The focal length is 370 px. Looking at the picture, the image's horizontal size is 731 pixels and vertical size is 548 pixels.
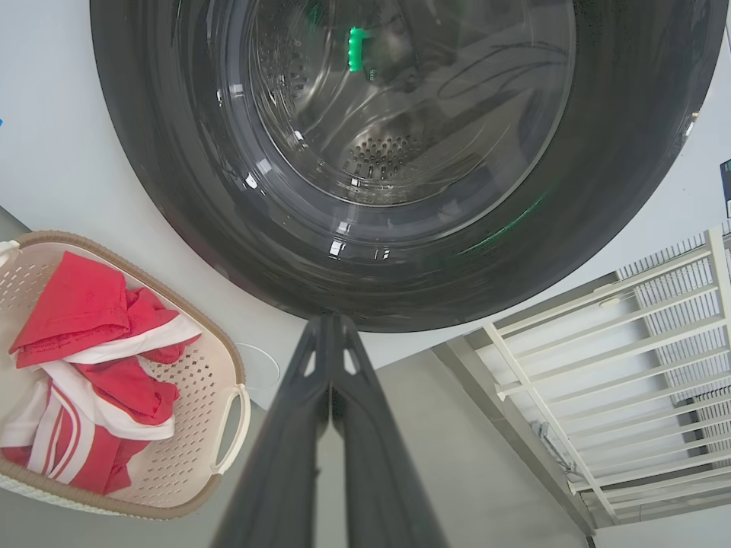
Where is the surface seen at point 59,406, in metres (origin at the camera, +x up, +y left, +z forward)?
(-0.141, 0.320, 0.355)

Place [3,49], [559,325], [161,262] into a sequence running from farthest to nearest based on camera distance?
[559,325]
[161,262]
[3,49]

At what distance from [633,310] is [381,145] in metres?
1.390

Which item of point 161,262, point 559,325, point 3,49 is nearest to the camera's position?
point 3,49

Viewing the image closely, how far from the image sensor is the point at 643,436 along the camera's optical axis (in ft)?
5.482

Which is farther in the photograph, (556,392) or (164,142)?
(556,392)

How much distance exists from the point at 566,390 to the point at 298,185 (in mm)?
1638

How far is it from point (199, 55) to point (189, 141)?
7.5 centimetres

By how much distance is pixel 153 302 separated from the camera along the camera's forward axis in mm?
400

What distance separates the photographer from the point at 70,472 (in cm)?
33.1

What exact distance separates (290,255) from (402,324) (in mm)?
152

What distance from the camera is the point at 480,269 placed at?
15.55 inches

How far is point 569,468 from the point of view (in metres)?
1.824

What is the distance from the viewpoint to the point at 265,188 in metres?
0.384

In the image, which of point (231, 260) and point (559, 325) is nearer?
point (231, 260)

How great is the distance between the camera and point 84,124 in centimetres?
34.9

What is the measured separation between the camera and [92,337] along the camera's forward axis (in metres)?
0.342

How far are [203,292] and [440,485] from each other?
944 millimetres

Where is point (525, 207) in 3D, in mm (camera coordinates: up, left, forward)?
(63, -150, 363)

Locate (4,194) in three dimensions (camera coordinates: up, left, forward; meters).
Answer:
(0.099, 0.448, 0.404)

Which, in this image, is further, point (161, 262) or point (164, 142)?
point (161, 262)

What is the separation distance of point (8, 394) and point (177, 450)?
18.8cm

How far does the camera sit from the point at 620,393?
1.608 m
